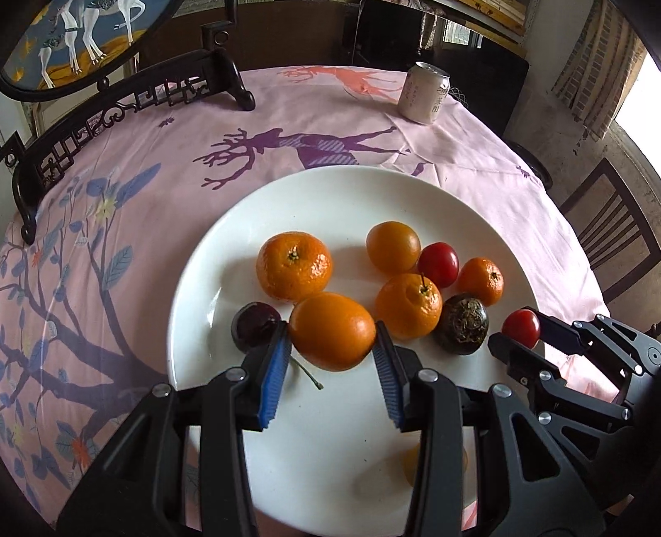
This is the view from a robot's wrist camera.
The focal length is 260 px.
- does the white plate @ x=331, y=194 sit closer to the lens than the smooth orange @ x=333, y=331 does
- no
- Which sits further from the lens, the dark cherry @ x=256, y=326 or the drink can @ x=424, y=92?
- the drink can
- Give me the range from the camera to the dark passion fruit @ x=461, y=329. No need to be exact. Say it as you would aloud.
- fourteen centimetres
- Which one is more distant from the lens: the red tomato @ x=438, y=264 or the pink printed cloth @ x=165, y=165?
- the pink printed cloth
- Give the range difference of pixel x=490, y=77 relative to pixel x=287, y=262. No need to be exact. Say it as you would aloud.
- sixty-nine centimetres
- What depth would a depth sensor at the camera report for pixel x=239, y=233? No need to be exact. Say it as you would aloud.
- sixteen centimetres
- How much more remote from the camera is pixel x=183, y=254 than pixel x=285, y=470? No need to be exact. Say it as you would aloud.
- six centimetres
